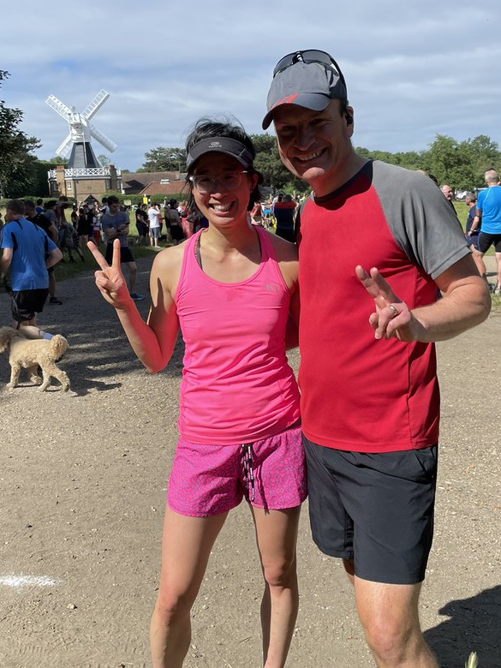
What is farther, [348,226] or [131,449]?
[131,449]

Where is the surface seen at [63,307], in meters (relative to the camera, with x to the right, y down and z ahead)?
(-3.50, -0.49, 13.43)

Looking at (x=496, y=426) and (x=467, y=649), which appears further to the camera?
(x=496, y=426)

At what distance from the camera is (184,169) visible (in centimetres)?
241

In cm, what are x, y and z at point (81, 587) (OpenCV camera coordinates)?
(-86, 129, 374)

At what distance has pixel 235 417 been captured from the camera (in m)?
2.38

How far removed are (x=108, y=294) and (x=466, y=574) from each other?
2501 millimetres

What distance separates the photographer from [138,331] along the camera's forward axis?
2513 millimetres

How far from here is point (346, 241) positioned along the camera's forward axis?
2.07 m

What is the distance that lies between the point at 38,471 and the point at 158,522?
4.58 ft

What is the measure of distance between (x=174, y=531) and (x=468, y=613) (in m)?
1.74

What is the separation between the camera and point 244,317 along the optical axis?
7.85ft

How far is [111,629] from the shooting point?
11.0 ft

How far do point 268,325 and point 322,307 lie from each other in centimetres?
30

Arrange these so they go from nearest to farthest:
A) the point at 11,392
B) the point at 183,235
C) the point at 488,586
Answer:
1. the point at 488,586
2. the point at 11,392
3. the point at 183,235

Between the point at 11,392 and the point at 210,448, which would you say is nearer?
the point at 210,448

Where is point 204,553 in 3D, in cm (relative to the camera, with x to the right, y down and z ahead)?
(-15, 73, 244)

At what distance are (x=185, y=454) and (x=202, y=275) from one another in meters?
0.61

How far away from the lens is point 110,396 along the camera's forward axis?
7528mm

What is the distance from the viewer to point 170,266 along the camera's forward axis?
8.35 feet

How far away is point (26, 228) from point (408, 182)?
7.26 meters

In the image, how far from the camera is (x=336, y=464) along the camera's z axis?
7.10ft

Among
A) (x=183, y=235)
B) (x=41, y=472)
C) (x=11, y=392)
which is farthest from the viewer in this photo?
(x=183, y=235)
